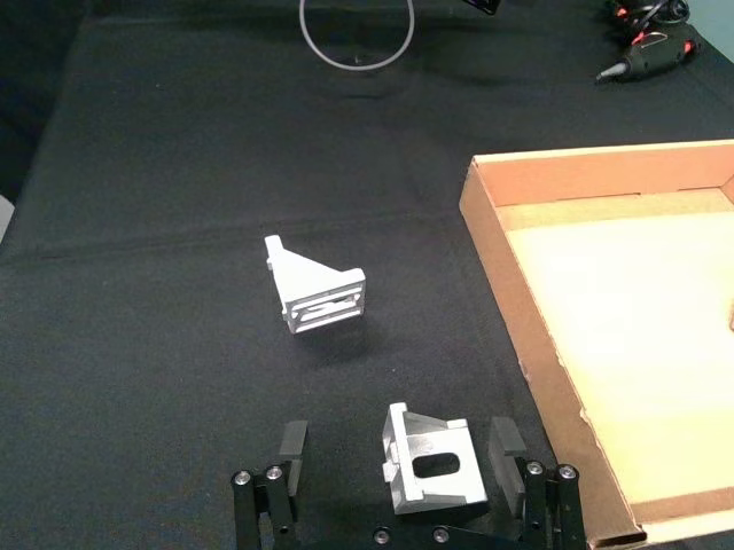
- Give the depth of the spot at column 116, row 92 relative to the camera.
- Around 33.9 cm.
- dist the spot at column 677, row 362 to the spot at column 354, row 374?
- It's about 17.2 cm.
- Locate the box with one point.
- column 540, row 345
